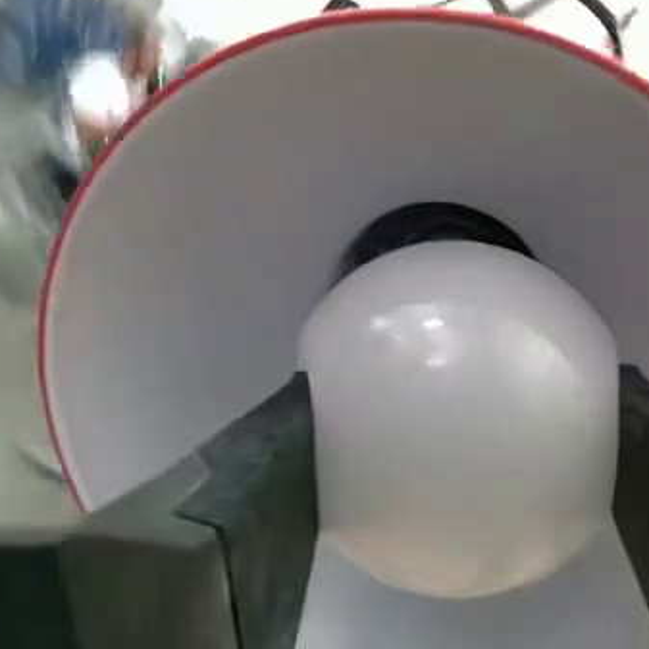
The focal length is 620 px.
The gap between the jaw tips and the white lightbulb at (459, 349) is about 0.9 inches.
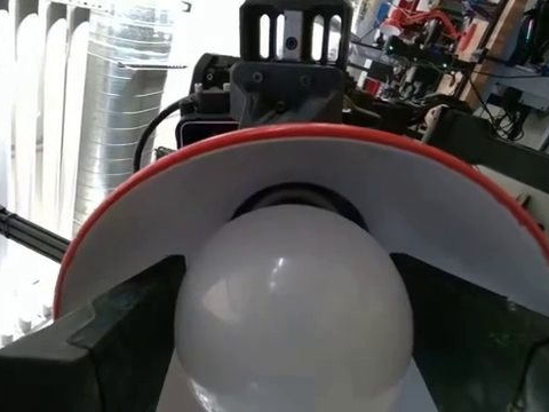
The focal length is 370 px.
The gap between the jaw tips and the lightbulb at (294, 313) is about 1.5 inches.
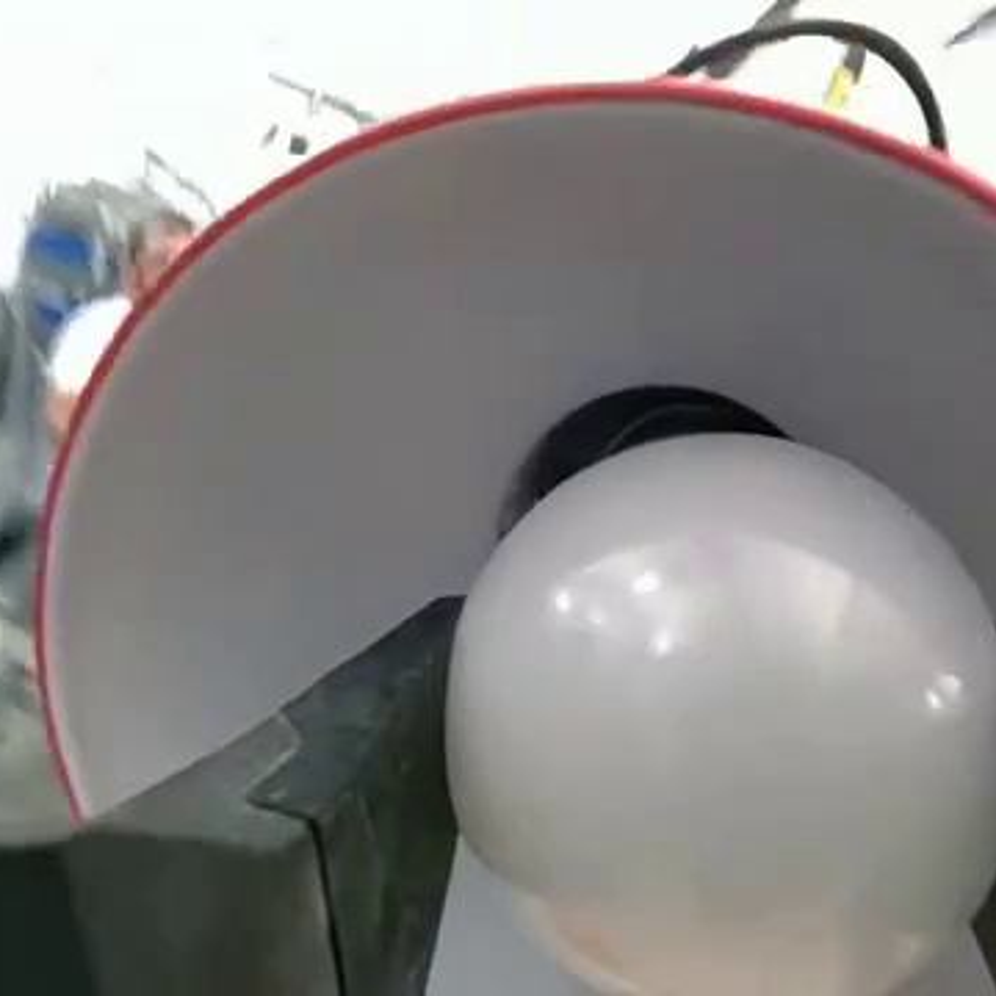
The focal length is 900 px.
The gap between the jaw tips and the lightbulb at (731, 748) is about 1.3 inches.
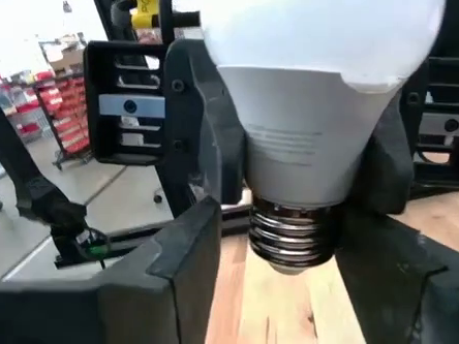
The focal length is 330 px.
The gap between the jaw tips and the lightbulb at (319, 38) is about 2.3 inches.
